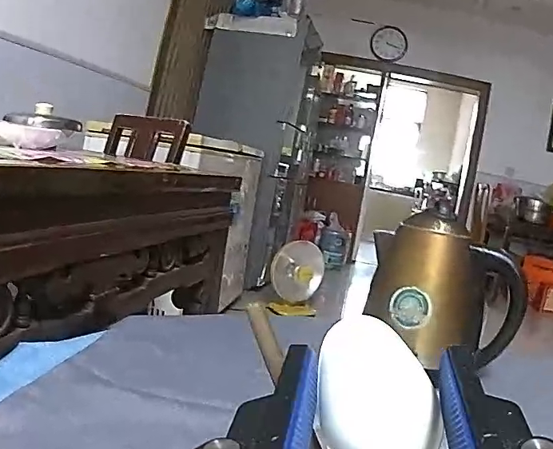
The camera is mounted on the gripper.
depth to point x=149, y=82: 253.0 cm
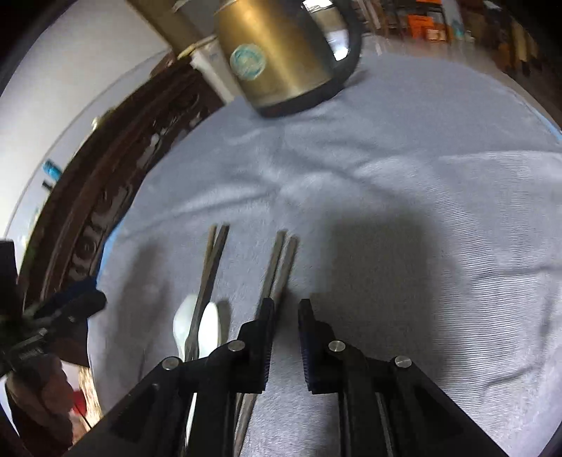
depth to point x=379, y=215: 13.5 cm
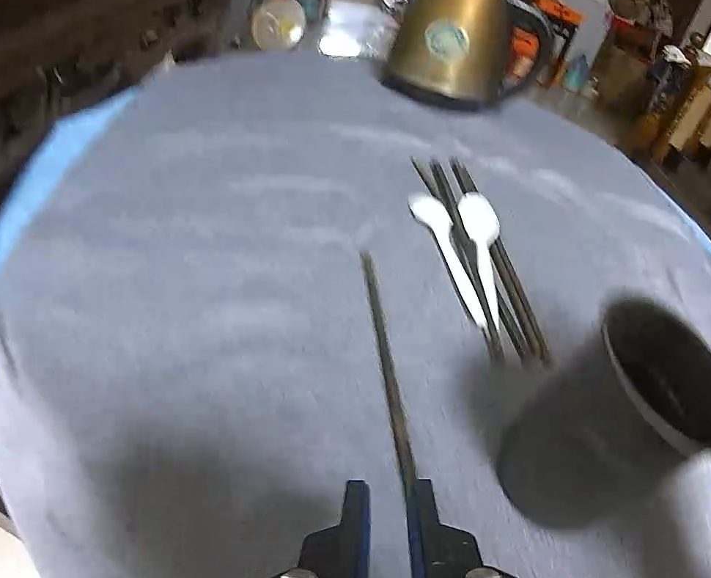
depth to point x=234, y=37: 255.4 cm
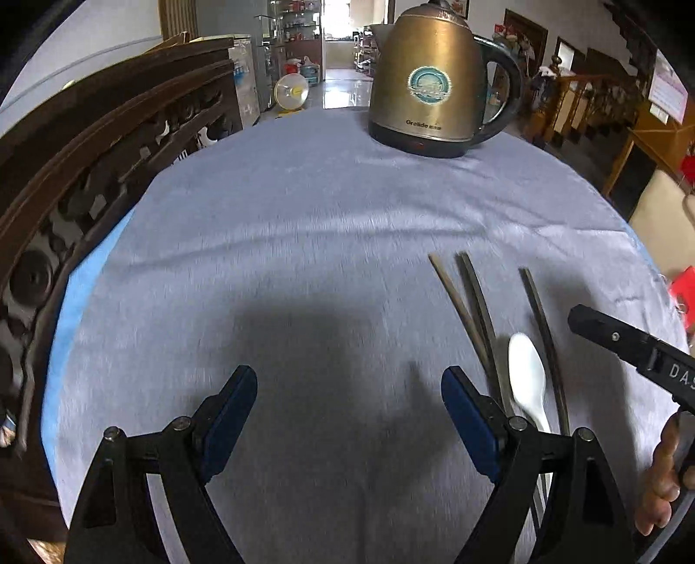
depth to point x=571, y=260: 20.8 cm
